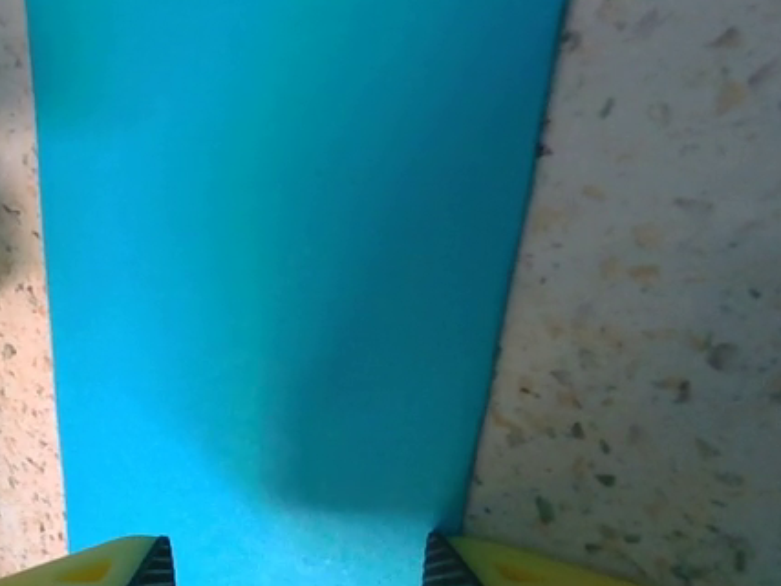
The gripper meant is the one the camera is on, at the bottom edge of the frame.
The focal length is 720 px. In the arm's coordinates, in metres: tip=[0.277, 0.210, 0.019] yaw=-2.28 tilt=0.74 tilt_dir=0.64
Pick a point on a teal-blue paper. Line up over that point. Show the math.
Teal-blue paper: at (293, 59)
Spot straight below the gripper: (361, 526)
Offset right in the image ≈ -0.010 m
Offset up in the image ≈ 0.064 m
Image right, in the arm's axes = (cos(yaw), sin(yaw)) = (cos(-2.28), sin(-2.28)) = (-0.651, -0.759)
Image up, in the arm's axes = (-sin(yaw), cos(yaw)) = (0.759, -0.651)
Move = offset right · image right + offset up · image up = -0.010 · (-0.651, -0.759) + 0.064 · (0.759, -0.651) = (0.055, -0.034) m
New position = tip + move = (0.277, 0.210) + (0.055, -0.034) = (0.332, 0.176) m
Distance to move = √(0.055² + (-0.034)²) = 0.065 m
Lined up already (within 0.02 m)? 0.065 ≥ 0.02, so no
